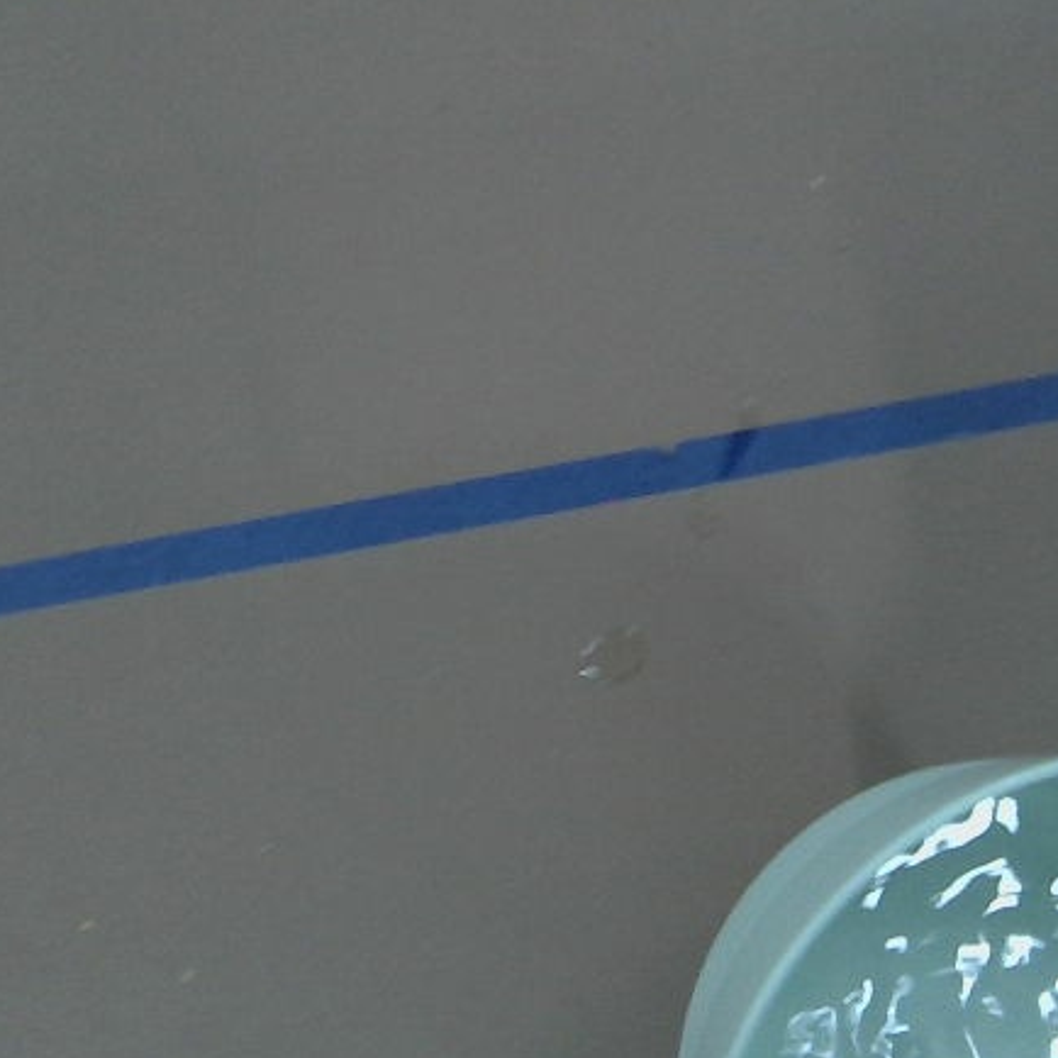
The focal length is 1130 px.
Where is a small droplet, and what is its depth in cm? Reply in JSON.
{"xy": [615, 659], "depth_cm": 23.1}
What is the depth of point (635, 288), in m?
0.228
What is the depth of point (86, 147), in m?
0.225
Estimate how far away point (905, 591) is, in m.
0.232
